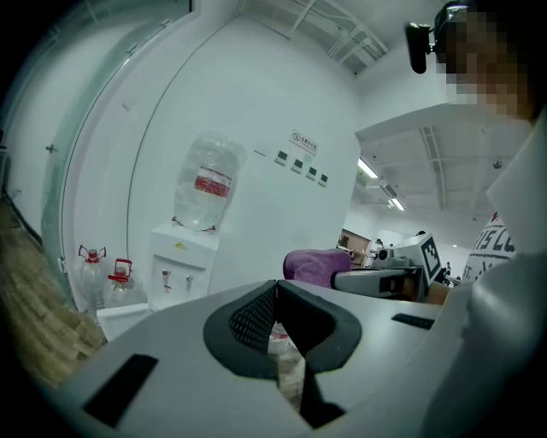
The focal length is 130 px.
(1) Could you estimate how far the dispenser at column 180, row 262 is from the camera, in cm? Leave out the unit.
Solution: 46.2
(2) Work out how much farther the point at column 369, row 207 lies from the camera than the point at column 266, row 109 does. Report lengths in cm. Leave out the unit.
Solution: 353.7
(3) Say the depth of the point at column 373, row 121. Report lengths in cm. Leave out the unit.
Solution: 83.1
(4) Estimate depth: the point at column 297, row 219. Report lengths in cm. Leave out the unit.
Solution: 91.5
